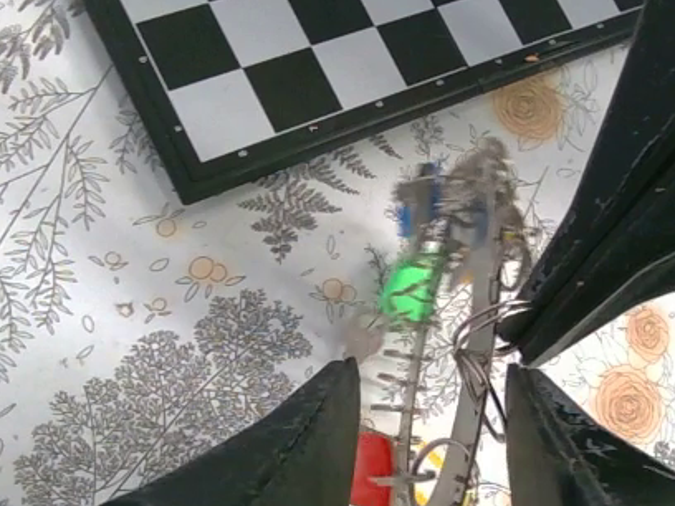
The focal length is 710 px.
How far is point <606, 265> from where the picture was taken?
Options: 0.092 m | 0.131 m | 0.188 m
0.131 m
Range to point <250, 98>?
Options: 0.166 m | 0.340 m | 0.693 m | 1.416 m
0.340 m
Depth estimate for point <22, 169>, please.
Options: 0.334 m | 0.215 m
0.334 m
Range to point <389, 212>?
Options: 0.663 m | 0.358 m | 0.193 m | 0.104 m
0.358 m
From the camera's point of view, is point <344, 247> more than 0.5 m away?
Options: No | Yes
No
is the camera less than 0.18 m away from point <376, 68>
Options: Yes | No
No
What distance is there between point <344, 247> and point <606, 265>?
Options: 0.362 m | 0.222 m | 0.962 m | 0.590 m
0.222 m
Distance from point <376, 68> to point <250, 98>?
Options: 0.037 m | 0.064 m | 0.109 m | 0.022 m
0.064 m
